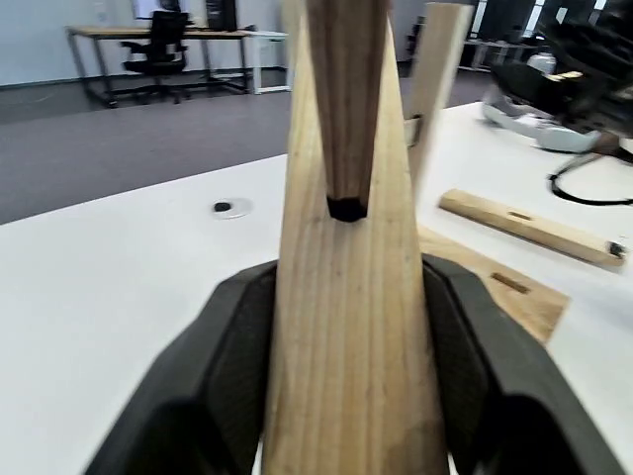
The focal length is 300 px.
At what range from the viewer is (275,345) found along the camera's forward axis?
0.076m

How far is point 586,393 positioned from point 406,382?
27.8 cm

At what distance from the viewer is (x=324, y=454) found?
0.065 metres

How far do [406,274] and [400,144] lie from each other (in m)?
0.045

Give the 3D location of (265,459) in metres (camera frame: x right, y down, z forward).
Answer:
(-0.014, 0.046, 0.067)

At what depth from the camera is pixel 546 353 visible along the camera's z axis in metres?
0.055

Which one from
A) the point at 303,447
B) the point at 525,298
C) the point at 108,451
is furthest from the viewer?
the point at 525,298

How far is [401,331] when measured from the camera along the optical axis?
7.4 cm

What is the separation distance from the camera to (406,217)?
8.7 centimetres

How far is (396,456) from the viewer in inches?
2.55

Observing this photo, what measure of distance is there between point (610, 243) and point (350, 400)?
0.462 m

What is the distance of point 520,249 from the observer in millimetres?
392

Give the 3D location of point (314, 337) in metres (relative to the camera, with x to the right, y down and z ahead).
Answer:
(-0.003, 0.021, 0.074)

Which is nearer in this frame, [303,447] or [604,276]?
[303,447]

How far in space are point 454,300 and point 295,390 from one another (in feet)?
0.138

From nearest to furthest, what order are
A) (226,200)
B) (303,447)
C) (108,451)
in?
(108,451) → (303,447) → (226,200)

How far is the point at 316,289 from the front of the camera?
0.078 m

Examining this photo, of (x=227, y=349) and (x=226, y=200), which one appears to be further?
(x=226, y=200)

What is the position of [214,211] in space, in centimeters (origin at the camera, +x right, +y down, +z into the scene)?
(-16.7, -6.2, 43.8)

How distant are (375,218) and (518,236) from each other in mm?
416

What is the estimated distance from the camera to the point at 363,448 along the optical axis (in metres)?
0.065

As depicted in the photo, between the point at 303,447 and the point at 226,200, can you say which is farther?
the point at 226,200

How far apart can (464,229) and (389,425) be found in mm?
407
